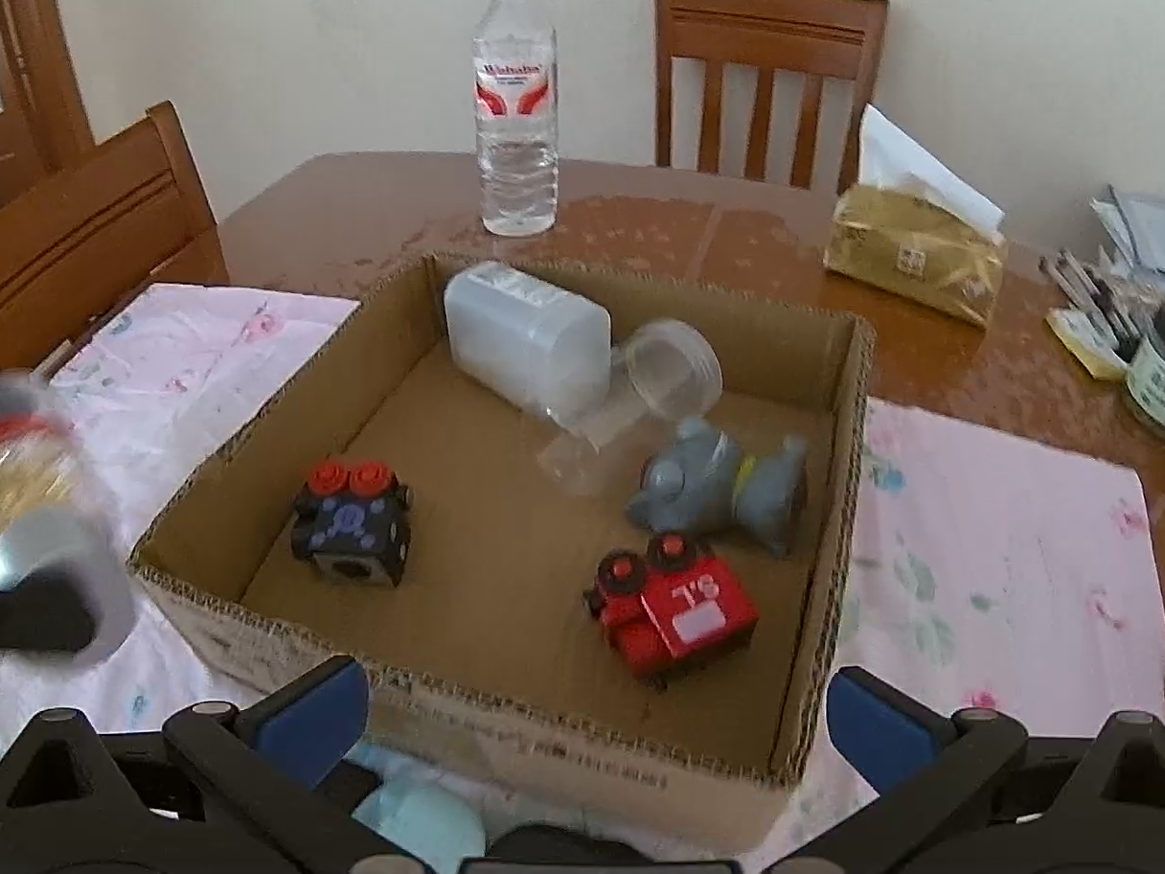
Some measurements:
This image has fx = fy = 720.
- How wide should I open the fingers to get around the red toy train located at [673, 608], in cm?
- I'd say 5.2 centimetres.
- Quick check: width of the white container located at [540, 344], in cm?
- Roughly 6.1 centimetres.
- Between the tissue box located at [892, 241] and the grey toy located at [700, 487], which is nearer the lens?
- the grey toy
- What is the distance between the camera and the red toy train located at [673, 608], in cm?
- Roughly 25.3 centimetres from the viewpoint.
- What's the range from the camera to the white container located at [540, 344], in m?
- 0.326 metres, roughly.
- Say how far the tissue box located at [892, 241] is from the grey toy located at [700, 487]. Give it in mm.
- I'd say 291 millimetres.
